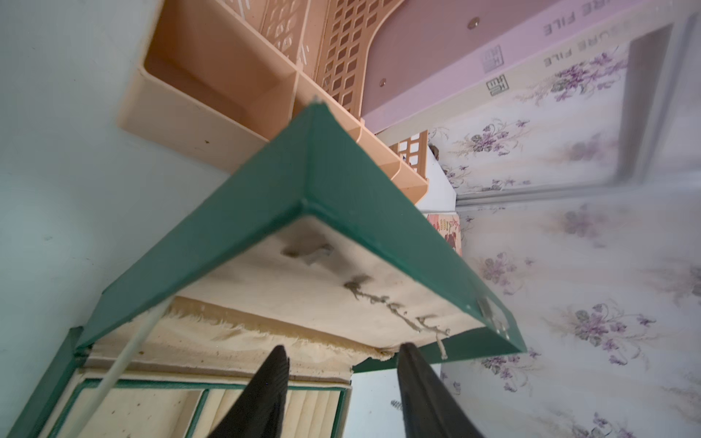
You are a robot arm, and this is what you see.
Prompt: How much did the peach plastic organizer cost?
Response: I can't tell its price from the photo.

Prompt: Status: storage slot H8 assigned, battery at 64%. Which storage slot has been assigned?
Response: The assigned storage slot is H8.

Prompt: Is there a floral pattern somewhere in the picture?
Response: Yes, purple flowers decorate the pale surface on the right.

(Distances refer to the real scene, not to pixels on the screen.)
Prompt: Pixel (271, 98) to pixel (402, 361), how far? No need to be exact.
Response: 8 inches.

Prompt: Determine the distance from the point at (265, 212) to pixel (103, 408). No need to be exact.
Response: 6 inches.

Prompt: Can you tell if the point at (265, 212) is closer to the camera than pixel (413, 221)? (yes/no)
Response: Yes.

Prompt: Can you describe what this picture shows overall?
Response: A green-edged, box-like object with a pale, marked panel fills the middle of the view, with two dark gripper fingertips in front of it. Behind it are a peach plastic organizer with compartments and a lavender file box. Pale surfaces surround them, and the one on the right has a purple floral pattern.

